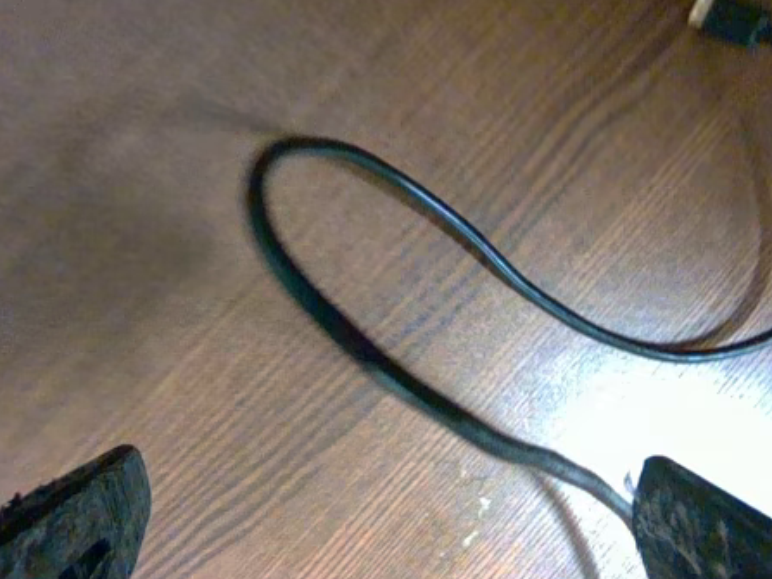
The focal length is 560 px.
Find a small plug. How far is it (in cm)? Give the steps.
Position in the image: (724, 16)
Endpoints: (695, 5), (762, 32)
Size in the image = sqrt((762 - 695)**2 + (32 - 5)**2) = 72 px
Actual size ~ 3.0 cm
Distance = focal length * actual size / size in the image = 560 * 3.0 / 72 = 23.3 cm
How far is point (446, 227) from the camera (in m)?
0.220
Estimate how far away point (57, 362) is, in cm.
20.3
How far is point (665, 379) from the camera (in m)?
0.230
